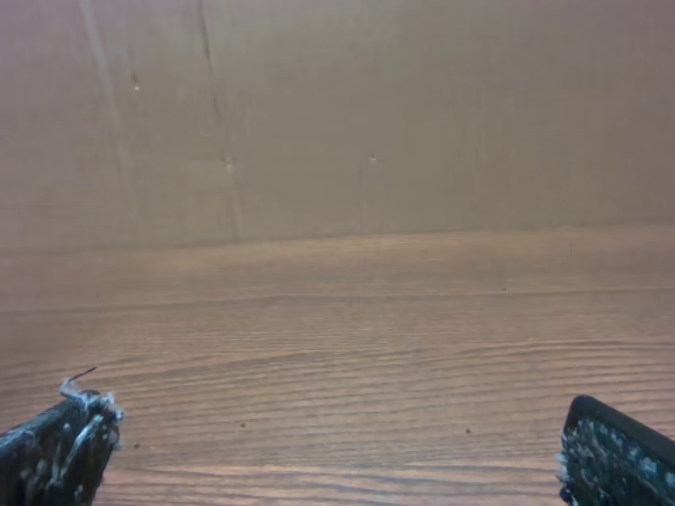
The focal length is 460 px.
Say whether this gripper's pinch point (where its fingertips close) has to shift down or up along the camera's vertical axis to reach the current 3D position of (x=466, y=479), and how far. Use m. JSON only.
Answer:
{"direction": "down", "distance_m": 0.107}

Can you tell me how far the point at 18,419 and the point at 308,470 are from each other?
243 millimetres

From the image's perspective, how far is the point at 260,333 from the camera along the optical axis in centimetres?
44.3

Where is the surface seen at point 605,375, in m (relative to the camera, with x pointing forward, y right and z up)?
(0.351, 0.210, -0.096)

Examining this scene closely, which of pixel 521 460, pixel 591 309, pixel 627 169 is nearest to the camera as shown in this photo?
pixel 521 460

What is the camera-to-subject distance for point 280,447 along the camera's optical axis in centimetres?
31.9

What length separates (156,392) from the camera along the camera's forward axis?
1.244 ft

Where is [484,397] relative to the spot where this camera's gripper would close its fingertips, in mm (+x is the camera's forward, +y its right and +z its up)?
(249, 110, -75)

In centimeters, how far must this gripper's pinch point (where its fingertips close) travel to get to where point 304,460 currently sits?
23.8

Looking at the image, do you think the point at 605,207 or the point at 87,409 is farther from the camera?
the point at 605,207

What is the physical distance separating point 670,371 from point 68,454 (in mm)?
414

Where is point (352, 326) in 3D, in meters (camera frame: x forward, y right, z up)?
(0.440, 0.015, -0.071)

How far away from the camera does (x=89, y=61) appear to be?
56.0cm

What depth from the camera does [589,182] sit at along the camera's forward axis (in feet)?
1.92

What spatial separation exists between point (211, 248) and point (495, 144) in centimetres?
40.1

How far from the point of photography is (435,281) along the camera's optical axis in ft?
1.65

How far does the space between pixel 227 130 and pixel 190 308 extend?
236 millimetres

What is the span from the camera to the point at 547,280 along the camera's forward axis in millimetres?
484

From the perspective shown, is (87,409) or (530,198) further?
(530,198)

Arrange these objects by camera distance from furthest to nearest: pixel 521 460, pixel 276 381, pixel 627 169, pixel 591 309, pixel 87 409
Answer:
pixel 627 169
pixel 591 309
pixel 276 381
pixel 521 460
pixel 87 409

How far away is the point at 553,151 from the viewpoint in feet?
1.87

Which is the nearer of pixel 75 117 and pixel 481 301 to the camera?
pixel 481 301

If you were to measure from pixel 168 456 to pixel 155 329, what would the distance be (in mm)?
171

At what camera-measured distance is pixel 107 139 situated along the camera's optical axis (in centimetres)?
60.1

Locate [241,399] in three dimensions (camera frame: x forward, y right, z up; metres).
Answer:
(0.364, -0.076, -0.117)

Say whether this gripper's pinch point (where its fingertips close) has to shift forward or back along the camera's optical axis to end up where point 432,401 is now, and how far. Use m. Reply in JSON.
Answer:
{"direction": "forward", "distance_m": 0.249}

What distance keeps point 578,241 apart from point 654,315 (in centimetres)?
16.6
